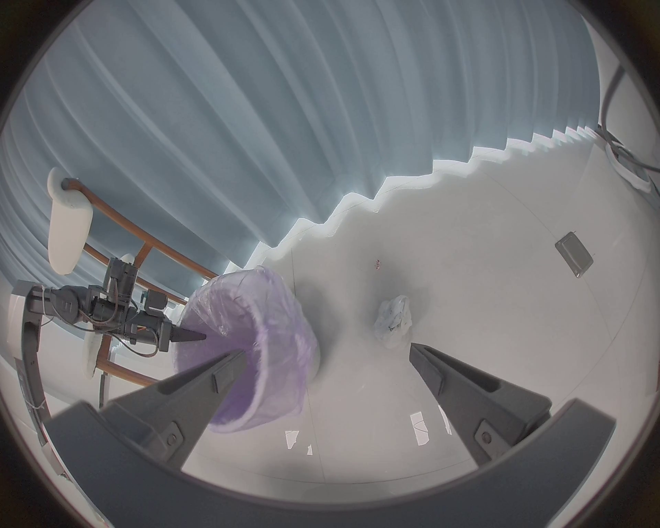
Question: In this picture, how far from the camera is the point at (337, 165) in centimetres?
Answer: 56

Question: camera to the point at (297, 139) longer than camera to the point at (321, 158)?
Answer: no

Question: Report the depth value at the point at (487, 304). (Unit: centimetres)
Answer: 32

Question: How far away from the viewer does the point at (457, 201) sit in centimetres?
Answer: 49

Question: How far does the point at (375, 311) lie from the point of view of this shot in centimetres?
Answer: 43

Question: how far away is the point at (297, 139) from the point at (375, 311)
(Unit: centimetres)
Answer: 51

